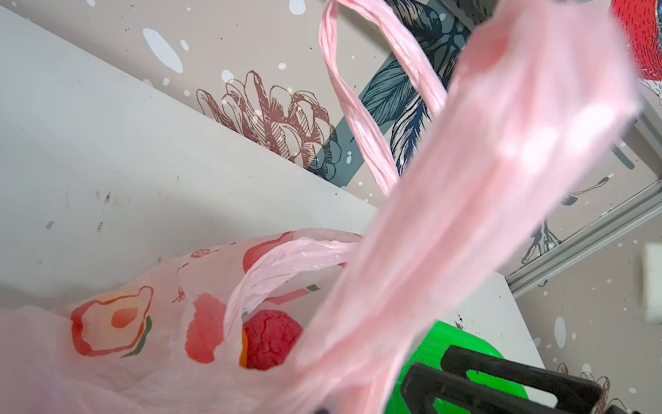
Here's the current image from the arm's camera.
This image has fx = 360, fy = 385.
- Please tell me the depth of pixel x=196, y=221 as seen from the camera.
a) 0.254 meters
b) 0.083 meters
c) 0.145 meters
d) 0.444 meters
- d) 0.444 meters
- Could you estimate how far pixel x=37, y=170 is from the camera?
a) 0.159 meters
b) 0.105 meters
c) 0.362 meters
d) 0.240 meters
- c) 0.362 meters
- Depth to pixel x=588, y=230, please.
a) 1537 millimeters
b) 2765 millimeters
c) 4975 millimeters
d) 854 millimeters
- d) 854 millimeters
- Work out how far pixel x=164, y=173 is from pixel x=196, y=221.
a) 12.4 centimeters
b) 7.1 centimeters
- b) 7.1 centimeters
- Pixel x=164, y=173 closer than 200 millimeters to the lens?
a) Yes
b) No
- b) No
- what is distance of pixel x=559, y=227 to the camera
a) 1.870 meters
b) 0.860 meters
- b) 0.860 meters
